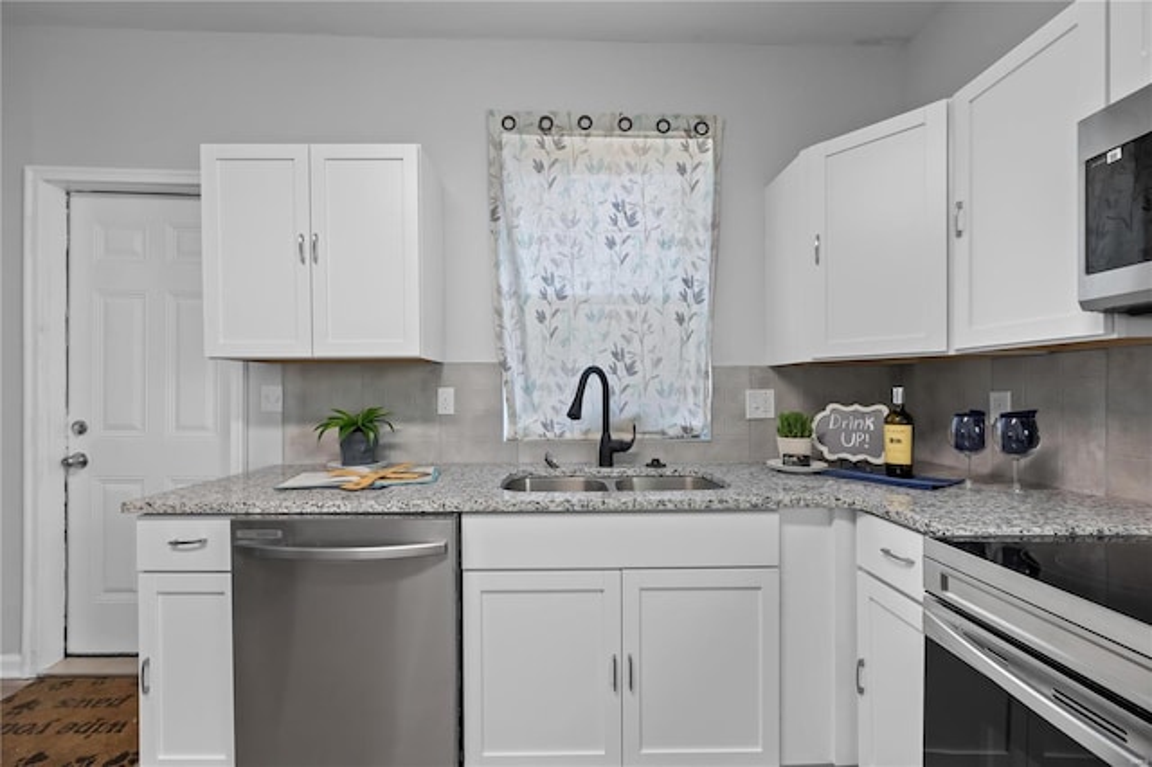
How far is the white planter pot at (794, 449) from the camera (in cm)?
225.2
